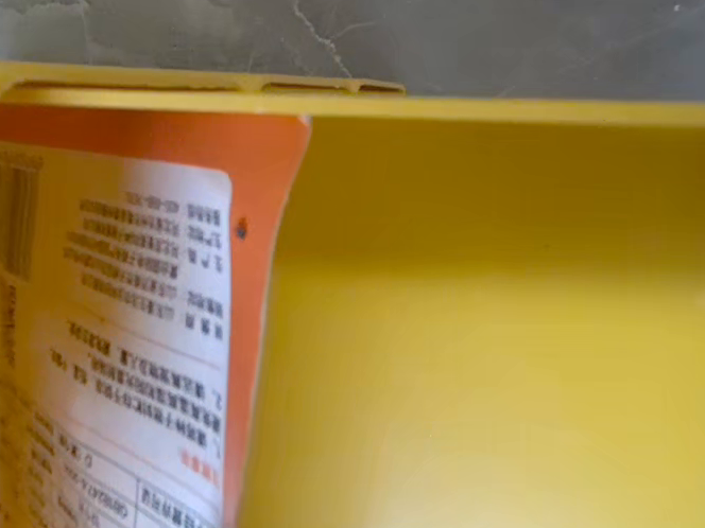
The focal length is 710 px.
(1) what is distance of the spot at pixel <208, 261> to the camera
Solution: about 89mm
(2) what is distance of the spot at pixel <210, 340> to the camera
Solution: about 91mm
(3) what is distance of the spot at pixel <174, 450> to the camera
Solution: about 95mm
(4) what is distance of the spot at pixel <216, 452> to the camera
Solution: about 93mm
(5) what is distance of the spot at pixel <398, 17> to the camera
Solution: about 277mm
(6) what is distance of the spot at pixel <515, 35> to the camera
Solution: about 269mm
